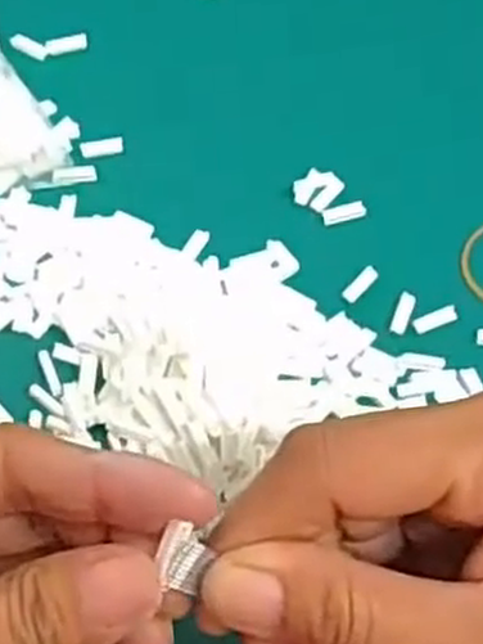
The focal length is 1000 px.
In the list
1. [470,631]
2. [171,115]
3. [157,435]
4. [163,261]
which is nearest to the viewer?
[470,631]

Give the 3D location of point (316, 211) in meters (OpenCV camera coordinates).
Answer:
(0.025, -0.036, 0.329)

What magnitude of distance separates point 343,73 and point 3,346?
15.9 centimetres

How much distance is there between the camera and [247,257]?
0.316m

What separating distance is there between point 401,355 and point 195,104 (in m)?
0.117

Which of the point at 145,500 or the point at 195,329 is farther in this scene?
the point at 195,329

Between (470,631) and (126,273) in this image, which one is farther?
(126,273)

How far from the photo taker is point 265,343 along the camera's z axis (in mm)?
301

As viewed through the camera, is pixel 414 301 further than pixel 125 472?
Yes

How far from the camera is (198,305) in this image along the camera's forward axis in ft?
0.999

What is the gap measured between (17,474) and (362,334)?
13.9 centimetres

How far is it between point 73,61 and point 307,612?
234 millimetres

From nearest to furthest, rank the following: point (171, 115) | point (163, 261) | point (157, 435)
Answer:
1. point (157, 435)
2. point (163, 261)
3. point (171, 115)

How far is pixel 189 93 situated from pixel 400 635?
0.739 feet

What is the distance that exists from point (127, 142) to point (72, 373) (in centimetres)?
8.9

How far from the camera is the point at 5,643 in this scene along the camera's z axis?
7.27 inches

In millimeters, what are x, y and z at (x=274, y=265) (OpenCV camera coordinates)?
(10, -18, 317)

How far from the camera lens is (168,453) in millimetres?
281

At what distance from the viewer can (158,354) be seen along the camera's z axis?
288 millimetres

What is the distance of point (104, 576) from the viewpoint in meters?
0.191

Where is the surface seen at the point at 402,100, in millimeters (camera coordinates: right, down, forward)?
(57, -79, 358)

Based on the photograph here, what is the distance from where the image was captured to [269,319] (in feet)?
1.004

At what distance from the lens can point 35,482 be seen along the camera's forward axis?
19.8cm
